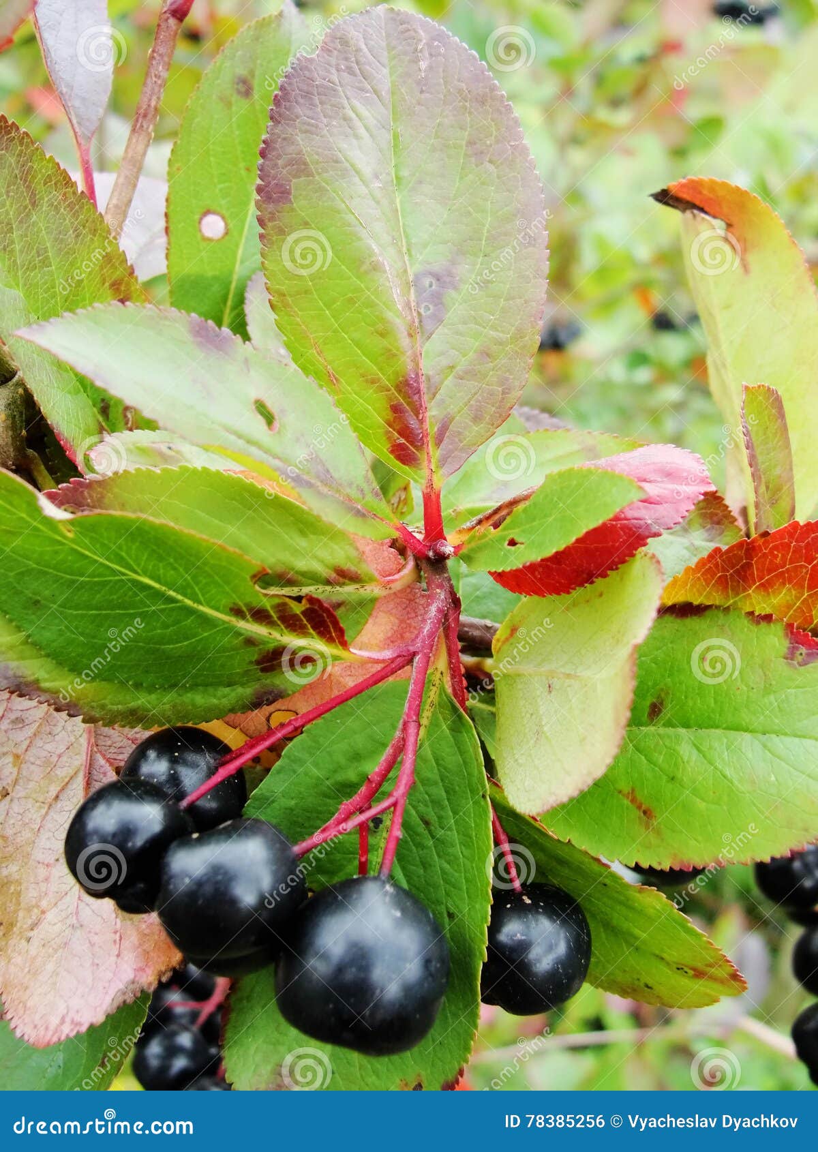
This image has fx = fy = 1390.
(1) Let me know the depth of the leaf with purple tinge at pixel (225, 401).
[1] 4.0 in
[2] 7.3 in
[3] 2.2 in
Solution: 1
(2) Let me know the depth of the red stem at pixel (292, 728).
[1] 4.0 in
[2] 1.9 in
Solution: 1
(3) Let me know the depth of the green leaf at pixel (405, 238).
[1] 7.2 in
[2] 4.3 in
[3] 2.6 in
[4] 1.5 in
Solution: 2
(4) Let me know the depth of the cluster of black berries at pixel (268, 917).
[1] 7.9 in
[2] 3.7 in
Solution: 2
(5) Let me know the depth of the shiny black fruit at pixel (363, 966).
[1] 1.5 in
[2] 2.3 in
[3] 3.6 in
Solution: 3
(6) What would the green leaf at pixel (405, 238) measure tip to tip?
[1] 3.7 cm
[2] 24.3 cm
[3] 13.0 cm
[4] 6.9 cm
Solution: 1
